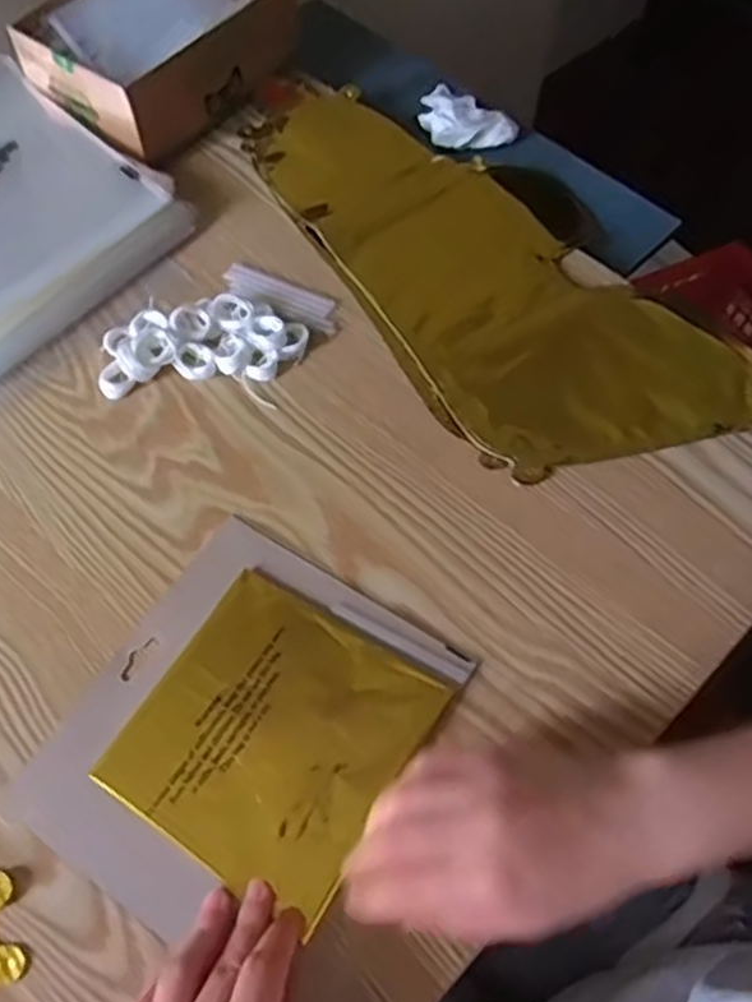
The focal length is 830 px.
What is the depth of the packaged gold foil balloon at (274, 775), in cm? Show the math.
Opposite edges: (343, 620), (197, 860)
Physical size ≈ 14.5 cm
Apparent size = √((343 - 197)² + (860 - 620)²) = 281 px
Distance = focal length × physical size / apparent size = 830 × 14.5 / 281 = 42.8 cm
